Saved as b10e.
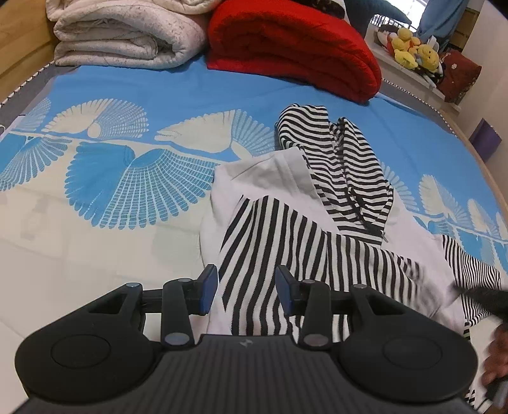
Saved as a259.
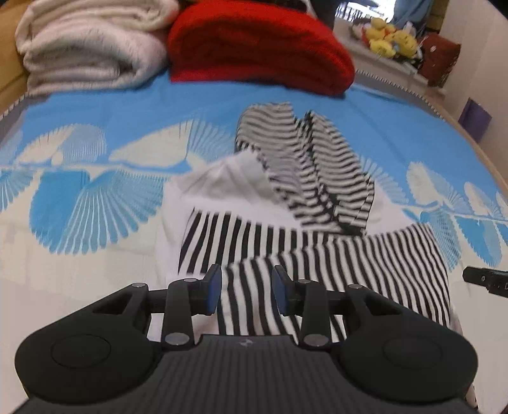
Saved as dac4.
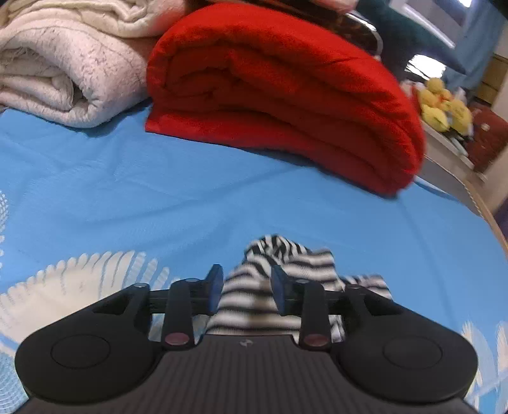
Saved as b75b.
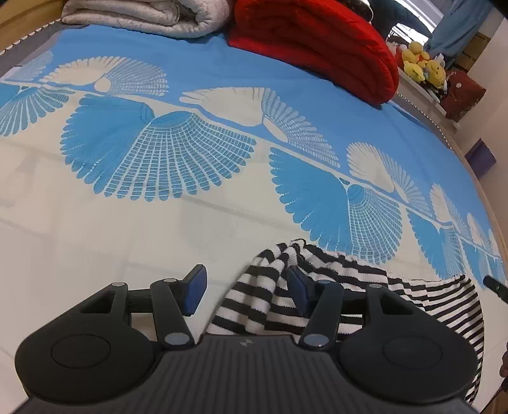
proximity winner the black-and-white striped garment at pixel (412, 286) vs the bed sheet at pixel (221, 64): The black-and-white striped garment
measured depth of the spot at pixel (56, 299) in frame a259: 20 centimeters
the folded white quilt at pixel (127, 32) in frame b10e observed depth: 46 centimeters
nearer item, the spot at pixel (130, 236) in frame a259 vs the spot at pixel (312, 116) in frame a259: The spot at pixel (130, 236) in frame a259
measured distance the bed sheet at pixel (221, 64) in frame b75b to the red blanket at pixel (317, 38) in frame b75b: 29 centimeters
